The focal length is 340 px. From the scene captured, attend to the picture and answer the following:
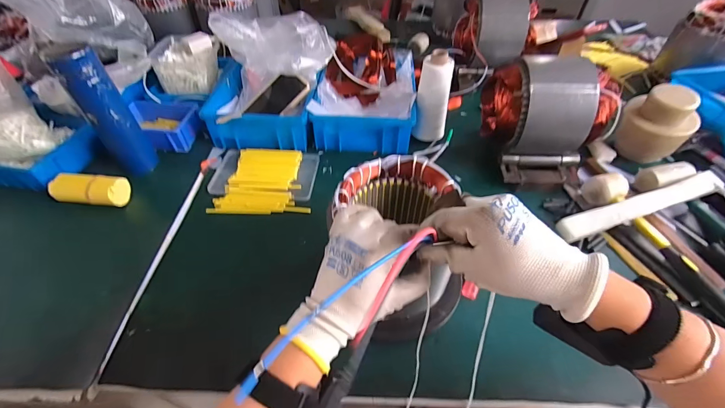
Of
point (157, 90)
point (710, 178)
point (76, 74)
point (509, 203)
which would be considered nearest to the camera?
point (509, 203)

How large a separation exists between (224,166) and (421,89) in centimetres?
41.0

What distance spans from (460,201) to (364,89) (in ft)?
1.629

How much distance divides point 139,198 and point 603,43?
1.324 metres

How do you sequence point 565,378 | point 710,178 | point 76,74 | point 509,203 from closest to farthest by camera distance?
point 509,203 < point 565,378 < point 76,74 < point 710,178

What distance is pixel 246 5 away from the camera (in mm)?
901

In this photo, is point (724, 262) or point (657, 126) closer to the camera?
point (724, 262)

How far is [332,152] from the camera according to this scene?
689 mm

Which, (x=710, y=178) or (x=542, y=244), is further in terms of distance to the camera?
(x=710, y=178)

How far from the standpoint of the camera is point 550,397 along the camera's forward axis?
41.3cm

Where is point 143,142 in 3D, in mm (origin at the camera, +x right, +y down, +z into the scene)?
(-398, -112, 625)

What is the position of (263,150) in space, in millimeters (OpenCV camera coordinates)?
(-198, -107, 684)

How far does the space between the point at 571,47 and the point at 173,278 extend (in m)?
1.105

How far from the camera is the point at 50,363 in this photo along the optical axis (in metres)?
0.405

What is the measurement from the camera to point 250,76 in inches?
28.94

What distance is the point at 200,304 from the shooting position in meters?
0.605

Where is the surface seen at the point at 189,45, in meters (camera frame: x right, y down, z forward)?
(-0.386, -0.353, 0.764)

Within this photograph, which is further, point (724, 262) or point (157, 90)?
point (157, 90)

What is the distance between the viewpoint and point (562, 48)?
37.24 inches

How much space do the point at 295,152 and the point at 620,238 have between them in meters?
0.590

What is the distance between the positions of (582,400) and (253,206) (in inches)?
21.29

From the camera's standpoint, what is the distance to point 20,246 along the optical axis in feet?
1.818

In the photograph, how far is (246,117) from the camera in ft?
2.083
